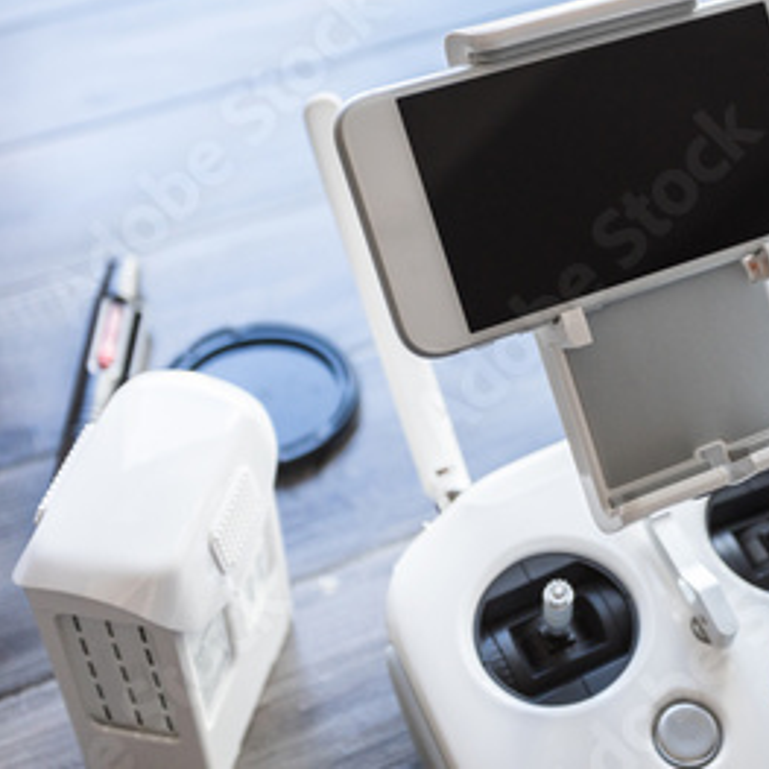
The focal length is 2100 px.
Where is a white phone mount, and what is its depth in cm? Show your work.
Pixel: (665, 340)
Edges: (577, 1), (706, 486)
Size in the image = √((706 − 577)² + (486 − 1)²) = 502 px
Real size ≈ 14.4 cm
Depth = focal length × real size / size in the image = 2100 × 14.4 / 502 = 60.2 cm
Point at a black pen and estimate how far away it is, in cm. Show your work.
Pixel: (106, 349)
Edges: (59, 466), (135, 258)
Size in the image = √((135 − 59)² + (466 − 258)²) = 221 px
Real size ≈ 7.7 cm
Depth = focal length × real size / size in the image = 2100 × 7.7 / 221 = 73.2 cm
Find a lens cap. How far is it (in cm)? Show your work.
Pixel: (285, 384)
Edges: (209, 334), (352, 428)
Size in the image = √((352 − 209)² + (428 − 334)²) = 171 px
Real size ≈ 6.0 cm
Depth = focal length × real size / size in the image = 2100 × 6.0 / 171 = 73.7 cm
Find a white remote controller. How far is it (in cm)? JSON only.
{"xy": [691, 630], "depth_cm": 61.1}
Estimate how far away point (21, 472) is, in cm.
70.6
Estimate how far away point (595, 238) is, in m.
0.584
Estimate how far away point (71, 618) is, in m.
0.572
